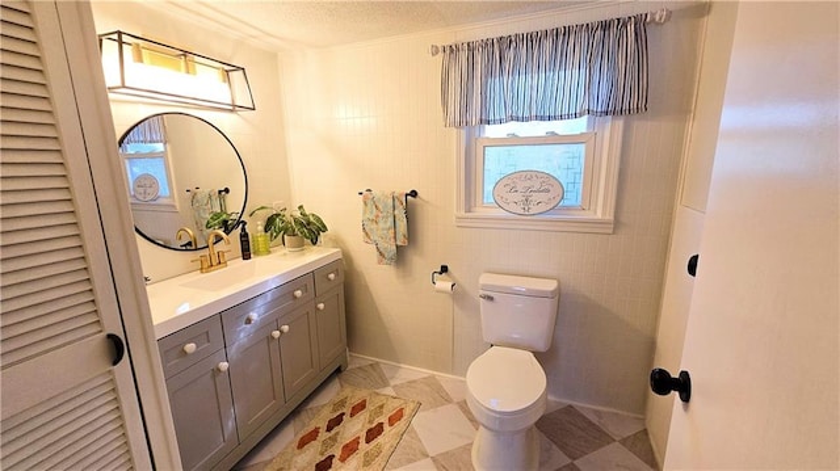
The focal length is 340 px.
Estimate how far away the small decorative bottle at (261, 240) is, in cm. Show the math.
Edge pixels: (260, 221), (260, 255)
Physical span ≈ 22.1 cm
Span in pixels = 255 - 221 = 34 px
Distance from the camera = focal length * physical span / span in pixels = 340 * 22.1 / 34 = 221.0 cm
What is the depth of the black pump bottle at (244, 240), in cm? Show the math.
Edge pixels: (242, 220), (247, 260)
Physical span ≈ 24.2 cm
Span in pixels = sqrt((247 - 242)^2 + (260 - 220)^2) = 40 px
Distance from the camera = focal length * physical span / span in pixels = 340 * 24.2 / 40 = 205.7 cm
